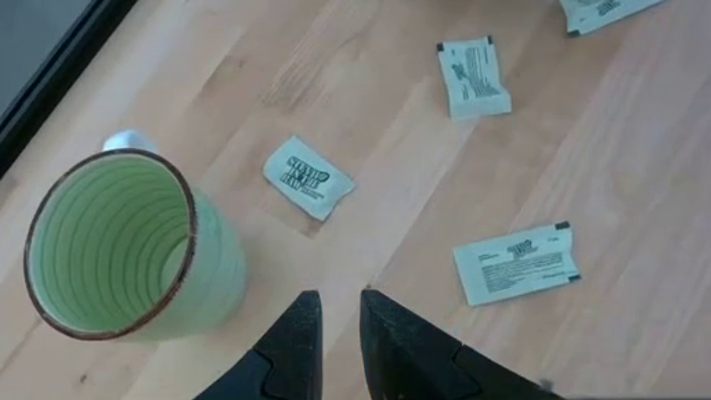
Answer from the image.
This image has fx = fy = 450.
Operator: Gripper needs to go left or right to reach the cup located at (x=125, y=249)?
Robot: left
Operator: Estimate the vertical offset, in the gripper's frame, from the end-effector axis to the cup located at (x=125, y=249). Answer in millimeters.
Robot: 46 down
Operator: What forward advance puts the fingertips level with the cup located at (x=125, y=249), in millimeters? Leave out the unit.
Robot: 143
